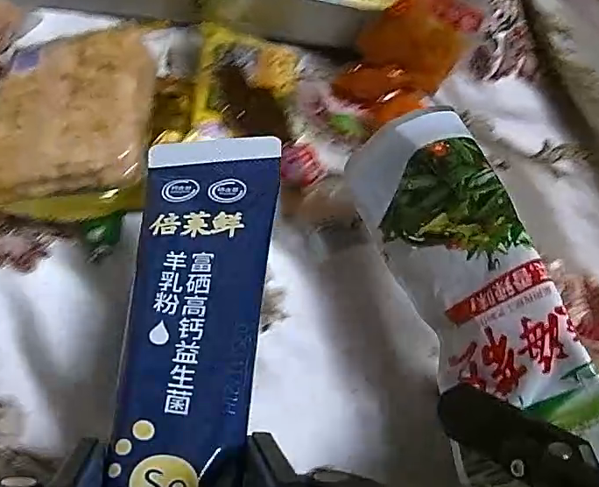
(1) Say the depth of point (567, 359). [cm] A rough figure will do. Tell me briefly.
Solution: Point (567, 359) is at a depth of 19 centimeters.
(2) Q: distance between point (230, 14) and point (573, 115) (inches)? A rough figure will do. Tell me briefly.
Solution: The estimated distance from point (573, 115) to point (230, 14) is 9 inches.
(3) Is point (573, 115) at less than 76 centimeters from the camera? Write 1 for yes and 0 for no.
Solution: 1
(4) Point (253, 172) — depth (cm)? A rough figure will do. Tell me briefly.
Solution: The estimated depth of point (253, 172) from the camera is 19 centimeters.
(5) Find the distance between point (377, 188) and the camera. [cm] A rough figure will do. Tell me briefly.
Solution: Point (377, 188) sits 23 centimeters from the camera.
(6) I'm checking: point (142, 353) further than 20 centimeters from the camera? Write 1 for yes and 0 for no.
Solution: 0
